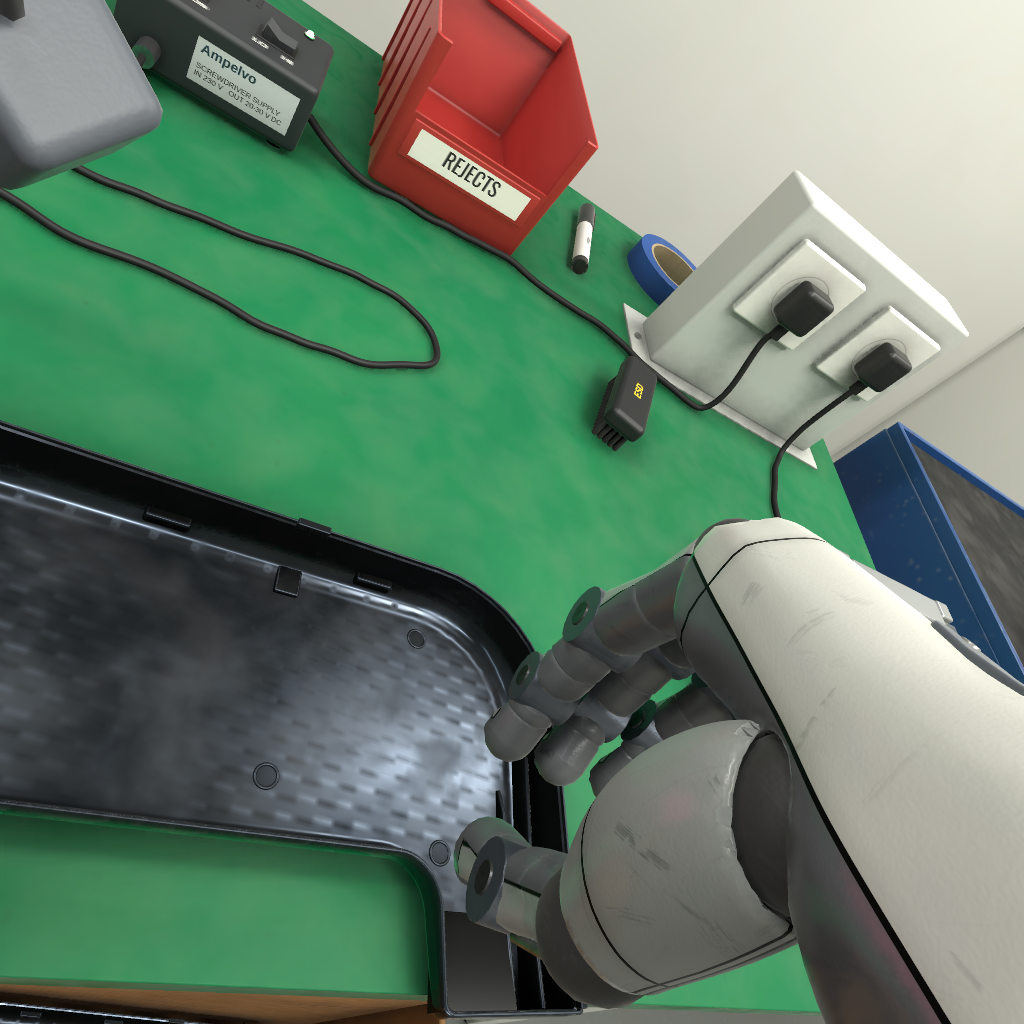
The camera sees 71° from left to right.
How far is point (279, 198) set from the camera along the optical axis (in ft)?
1.67

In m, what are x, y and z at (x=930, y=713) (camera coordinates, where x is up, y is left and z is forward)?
(-0.022, -0.045, 0.078)

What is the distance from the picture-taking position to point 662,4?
130.7 centimetres

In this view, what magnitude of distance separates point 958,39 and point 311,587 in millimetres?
1662

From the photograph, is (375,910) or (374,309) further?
(374,309)

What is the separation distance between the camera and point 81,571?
0.29 m

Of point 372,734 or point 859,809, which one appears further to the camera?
point 372,734

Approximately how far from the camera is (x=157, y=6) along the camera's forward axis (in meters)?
0.46

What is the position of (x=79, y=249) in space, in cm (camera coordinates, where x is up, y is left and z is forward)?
(14.0, 23.0, 38.4)

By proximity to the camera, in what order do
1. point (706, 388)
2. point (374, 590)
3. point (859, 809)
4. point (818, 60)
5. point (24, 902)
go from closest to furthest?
1. point (859, 809)
2. point (24, 902)
3. point (374, 590)
4. point (706, 388)
5. point (818, 60)

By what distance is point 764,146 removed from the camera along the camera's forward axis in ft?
4.95

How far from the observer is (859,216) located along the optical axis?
5.366ft

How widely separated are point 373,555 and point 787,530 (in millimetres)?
255

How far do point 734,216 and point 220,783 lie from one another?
167.3 cm

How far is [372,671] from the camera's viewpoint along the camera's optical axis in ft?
1.14

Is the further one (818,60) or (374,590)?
(818,60)

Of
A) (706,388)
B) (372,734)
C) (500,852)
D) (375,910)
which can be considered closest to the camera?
(500,852)

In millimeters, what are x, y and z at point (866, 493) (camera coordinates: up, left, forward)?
(23, -448, 910)

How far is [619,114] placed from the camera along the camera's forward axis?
145.4 cm

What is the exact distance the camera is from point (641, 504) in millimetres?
571

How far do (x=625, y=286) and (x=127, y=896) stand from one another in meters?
0.71

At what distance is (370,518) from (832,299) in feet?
1.59

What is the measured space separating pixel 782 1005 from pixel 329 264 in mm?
524
